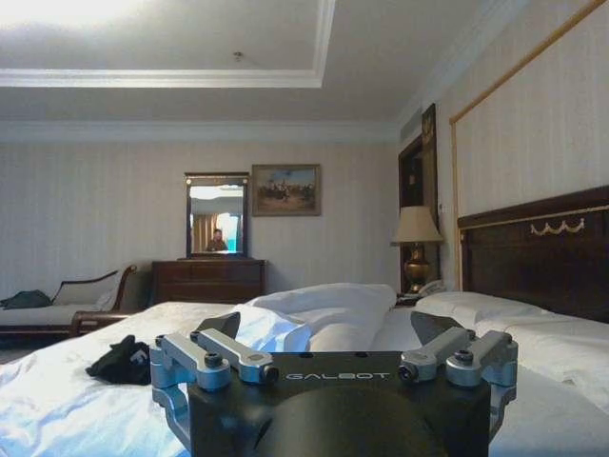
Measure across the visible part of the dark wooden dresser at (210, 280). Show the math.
Physical span: about 111.7 cm
Endpoints: (153, 280), (265, 280)
Span in pixels = 265 - 153 = 112 px
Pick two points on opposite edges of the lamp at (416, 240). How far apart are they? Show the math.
Physical span: about 58.7 cm
Endpoints: (407, 277), (425, 207)
Span in pixels = sqrt((425 - 407)^2 + (277 - 207)^2) = 72 px
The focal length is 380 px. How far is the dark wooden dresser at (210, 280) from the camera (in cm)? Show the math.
Depth = focal length * physical span / span in pixels = 380 * 111.7 / 112 = 379.0 cm
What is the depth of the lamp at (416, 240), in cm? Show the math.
Depth = focal length * physical span / span in pixels = 380 * 58.7 / 72 = 309.8 cm
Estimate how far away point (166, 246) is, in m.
4.234
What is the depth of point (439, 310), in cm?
204.1
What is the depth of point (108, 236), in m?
4.214
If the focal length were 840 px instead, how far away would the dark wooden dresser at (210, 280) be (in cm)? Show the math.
Depth = focal length * physical span / span in pixels = 840 * 111.7 / 112 = 837.8 cm
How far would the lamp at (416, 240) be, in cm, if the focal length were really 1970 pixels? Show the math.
Depth = focal length * physical span / span in pixels = 1970 * 58.7 / 72 = 1606.1 cm
